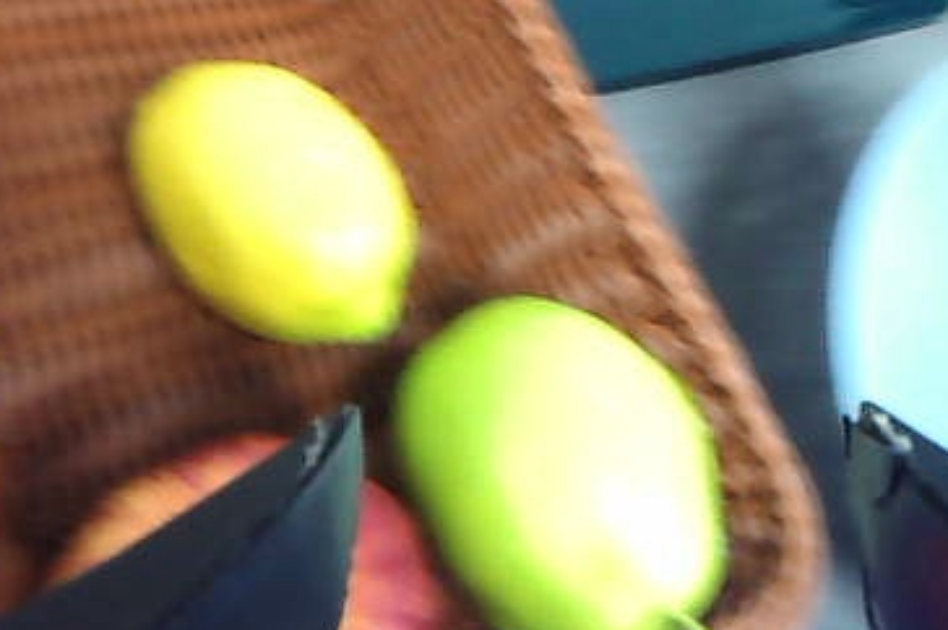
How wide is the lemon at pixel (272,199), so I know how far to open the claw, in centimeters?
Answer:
Around 5.8 centimeters, I'd say.
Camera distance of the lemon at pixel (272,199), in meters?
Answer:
Approximately 0.277 meters.
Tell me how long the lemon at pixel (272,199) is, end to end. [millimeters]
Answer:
Roughly 83 millimeters.
